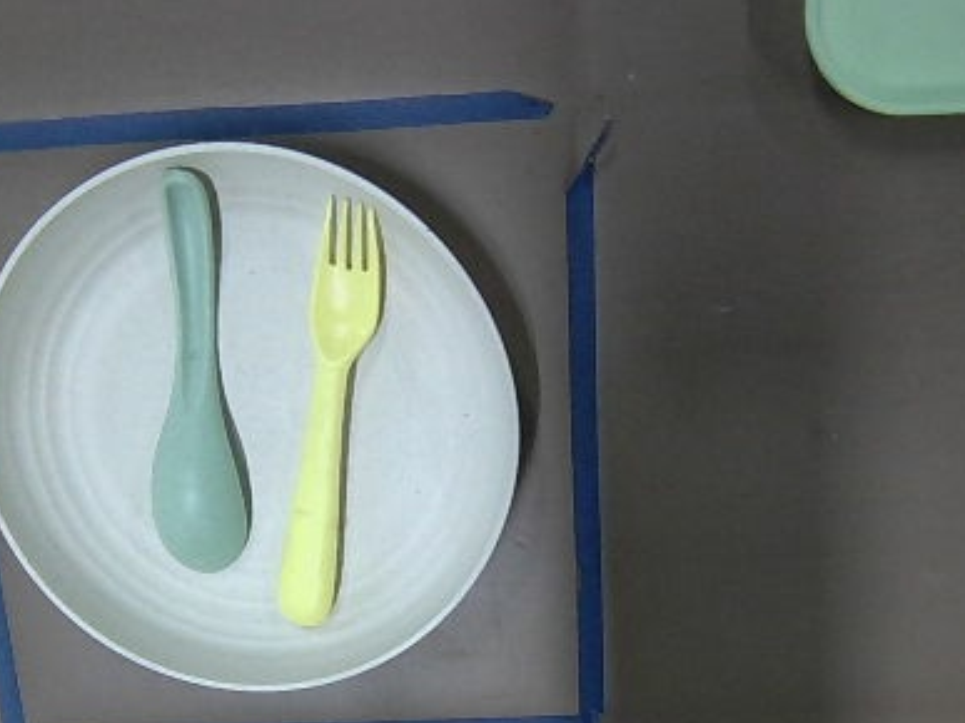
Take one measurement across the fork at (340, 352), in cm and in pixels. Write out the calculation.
Physical size: about 16.0 cm
Edge pixels: (309, 627), (357, 203)
Size in the image = sqrt((357 - 309)^2 + (627 - 203)^2) = 427 px
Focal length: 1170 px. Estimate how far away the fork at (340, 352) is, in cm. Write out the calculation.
Depth = focal length * physical size / size in the image = 1170 * 16.0 / 427 = 43.8 cm
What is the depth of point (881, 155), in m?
0.41
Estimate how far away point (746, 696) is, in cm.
47.0
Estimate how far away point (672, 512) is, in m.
0.45
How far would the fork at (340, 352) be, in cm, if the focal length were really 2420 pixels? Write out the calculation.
Depth = focal length * physical size / size in the image = 2420 * 16.0 / 427 = 90.7 cm
